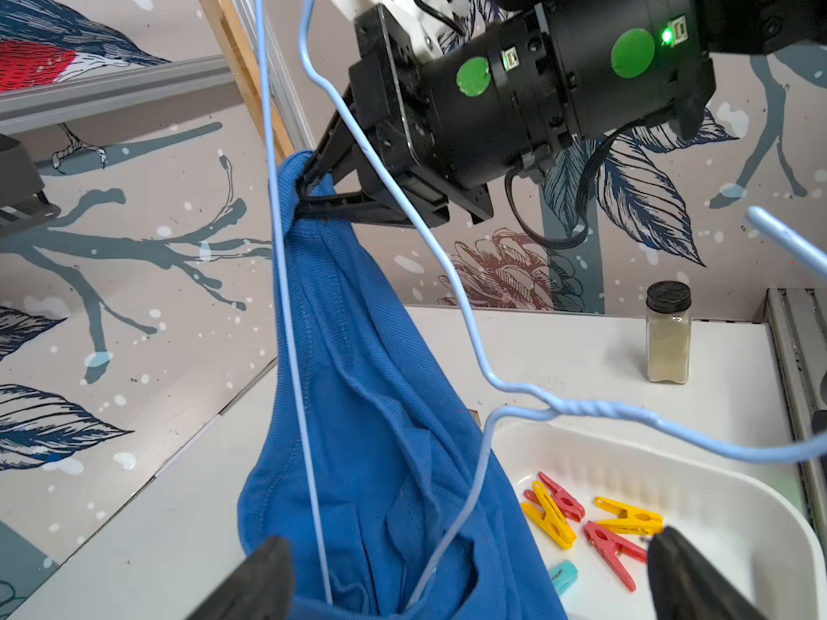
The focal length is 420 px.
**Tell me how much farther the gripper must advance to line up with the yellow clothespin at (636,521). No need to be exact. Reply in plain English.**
0.18 meters from the fingertips.

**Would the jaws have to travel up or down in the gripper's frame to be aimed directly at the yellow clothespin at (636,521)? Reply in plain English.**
You'd move down.

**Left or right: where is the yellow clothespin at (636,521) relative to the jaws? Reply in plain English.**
Going by the photo, right.

